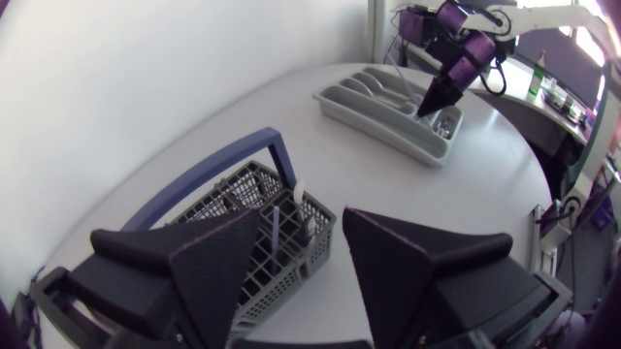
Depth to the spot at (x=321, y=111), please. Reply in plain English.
The spot at (x=321, y=111) has a depth from the camera of 0.570 meters.
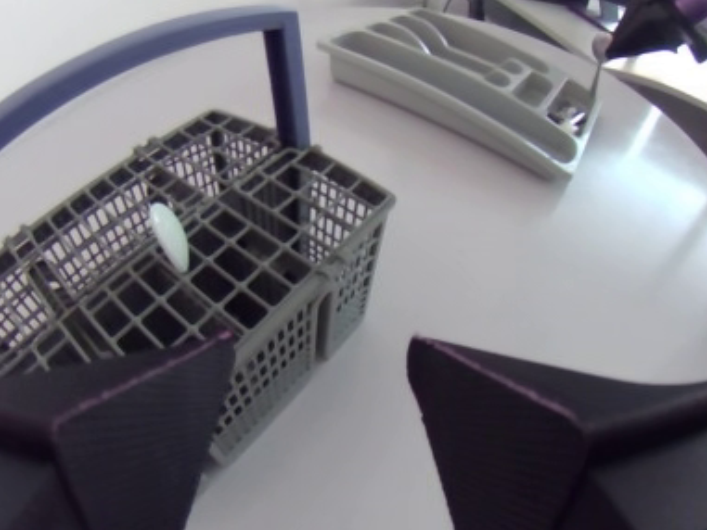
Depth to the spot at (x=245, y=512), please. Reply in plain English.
The spot at (x=245, y=512) has a depth from the camera of 0.215 meters.
